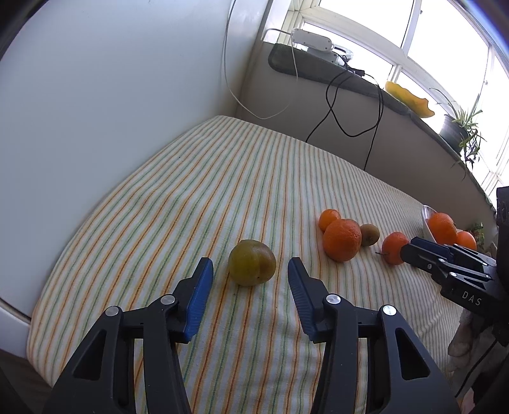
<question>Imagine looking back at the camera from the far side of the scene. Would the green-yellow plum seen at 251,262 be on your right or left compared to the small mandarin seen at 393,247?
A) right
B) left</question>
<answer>A)</answer>
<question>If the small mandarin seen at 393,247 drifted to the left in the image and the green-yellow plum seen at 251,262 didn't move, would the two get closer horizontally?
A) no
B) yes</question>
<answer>B)</answer>
